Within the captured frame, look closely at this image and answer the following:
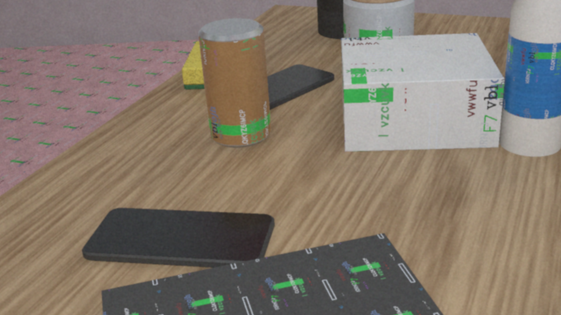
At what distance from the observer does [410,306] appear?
1.620 feet

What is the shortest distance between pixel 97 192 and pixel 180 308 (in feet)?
0.718

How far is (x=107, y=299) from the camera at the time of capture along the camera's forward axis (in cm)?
52.1

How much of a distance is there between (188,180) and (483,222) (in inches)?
10.96

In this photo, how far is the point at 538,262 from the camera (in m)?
0.546

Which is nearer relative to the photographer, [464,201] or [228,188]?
[464,201]

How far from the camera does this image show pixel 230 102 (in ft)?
2.374

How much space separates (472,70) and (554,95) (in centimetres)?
8.2

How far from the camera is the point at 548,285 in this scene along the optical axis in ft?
1.709

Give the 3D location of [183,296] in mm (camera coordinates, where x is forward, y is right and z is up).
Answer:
(519, -70, -100)

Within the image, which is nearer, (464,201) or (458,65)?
(464,201)

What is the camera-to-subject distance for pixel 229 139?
2.443 ft

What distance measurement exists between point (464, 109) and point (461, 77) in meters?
0.032

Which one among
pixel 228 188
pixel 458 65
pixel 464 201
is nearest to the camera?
pixel 464 201

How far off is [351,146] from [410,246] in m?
0.174

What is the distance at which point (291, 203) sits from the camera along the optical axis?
25.39 inches

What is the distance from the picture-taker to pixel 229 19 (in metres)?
0.744

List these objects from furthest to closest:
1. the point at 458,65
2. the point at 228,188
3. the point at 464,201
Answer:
1. the point at 458,65
2. the point at 228,188
3. the point at 464,201

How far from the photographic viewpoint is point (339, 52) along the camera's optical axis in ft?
3.271

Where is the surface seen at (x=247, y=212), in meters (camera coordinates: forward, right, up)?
(0.635, -0.030, -0.049)

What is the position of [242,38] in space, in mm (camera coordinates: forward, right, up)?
(697, -37, 116)

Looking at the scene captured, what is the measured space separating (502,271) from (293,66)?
470 mm
